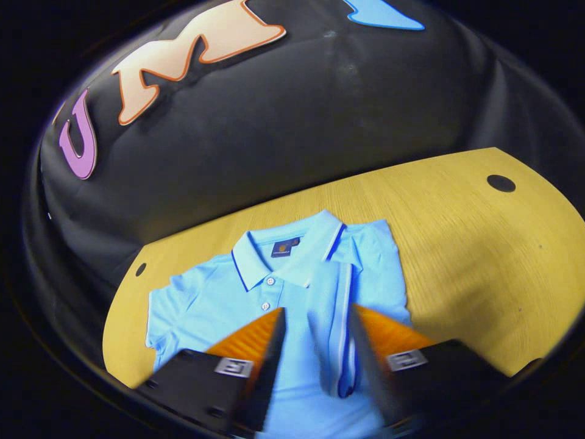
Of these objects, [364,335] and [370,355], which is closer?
[370,355]

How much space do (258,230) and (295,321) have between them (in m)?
0.178

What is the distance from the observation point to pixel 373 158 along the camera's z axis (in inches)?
12.00

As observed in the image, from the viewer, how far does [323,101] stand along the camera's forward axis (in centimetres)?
24.0

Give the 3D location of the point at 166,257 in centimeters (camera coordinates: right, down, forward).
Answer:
(-28.8, 9.3, 36.4)

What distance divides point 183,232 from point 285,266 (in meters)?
0.333

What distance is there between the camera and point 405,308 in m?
0.122

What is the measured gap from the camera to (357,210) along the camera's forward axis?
25.2cm

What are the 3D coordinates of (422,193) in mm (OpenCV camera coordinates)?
(177, -42, 222)

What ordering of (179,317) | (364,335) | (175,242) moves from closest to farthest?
1. (364,335)
2. (179,317)
3. (175,242)

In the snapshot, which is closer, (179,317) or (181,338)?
(181,338)

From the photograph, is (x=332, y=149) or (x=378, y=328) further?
(x=332, y=149)

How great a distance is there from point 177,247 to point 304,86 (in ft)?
1.386

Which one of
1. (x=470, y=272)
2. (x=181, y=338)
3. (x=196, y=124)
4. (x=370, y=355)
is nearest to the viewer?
(x=370, y=355)

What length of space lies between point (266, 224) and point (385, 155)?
24.7 cm

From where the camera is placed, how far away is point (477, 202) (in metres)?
0.164

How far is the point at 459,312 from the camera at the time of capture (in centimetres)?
9.6

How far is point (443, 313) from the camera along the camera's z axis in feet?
0.342

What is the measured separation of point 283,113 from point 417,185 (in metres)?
0.235

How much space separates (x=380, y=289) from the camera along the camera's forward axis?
0.144 m

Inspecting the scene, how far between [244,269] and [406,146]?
1.152 ft

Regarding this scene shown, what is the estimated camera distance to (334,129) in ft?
0.895

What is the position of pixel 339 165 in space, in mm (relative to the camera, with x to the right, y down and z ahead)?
(78, -106, 317)
